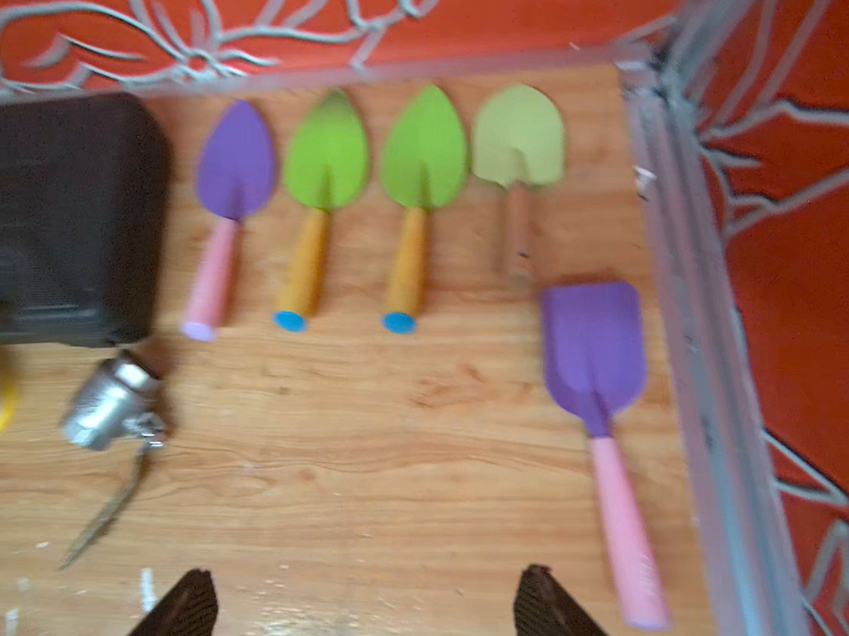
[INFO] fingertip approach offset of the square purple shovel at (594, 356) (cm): 20.7
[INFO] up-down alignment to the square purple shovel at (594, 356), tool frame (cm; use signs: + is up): -4.9
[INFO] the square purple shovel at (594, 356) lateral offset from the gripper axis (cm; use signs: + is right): 16.1
